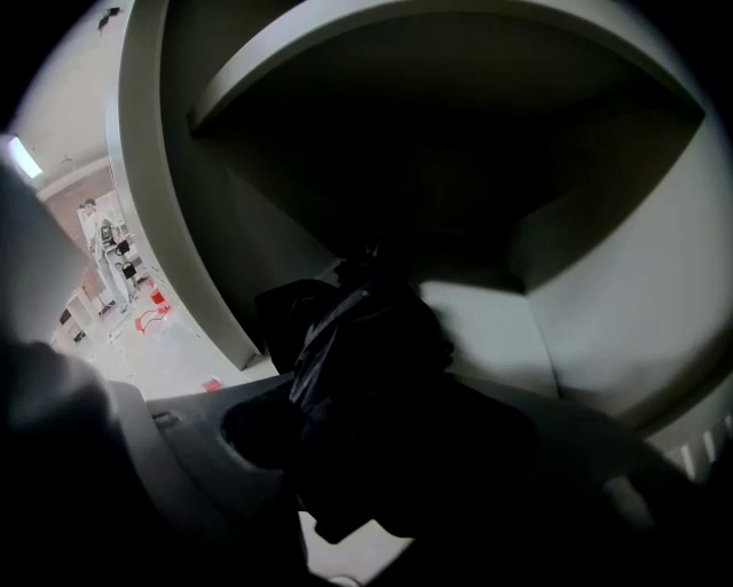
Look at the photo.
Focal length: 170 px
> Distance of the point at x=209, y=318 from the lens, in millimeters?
I'd estimate 100 mm.
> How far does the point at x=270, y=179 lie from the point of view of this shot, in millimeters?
Roughly 153 mm from the viewpoint.
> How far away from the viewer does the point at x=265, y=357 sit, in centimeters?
Somewhere near 14.2 cm.
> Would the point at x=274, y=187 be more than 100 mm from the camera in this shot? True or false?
True
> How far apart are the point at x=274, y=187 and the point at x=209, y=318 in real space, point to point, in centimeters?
It's about 14.7 cm.
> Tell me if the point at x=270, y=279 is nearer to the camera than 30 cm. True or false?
True
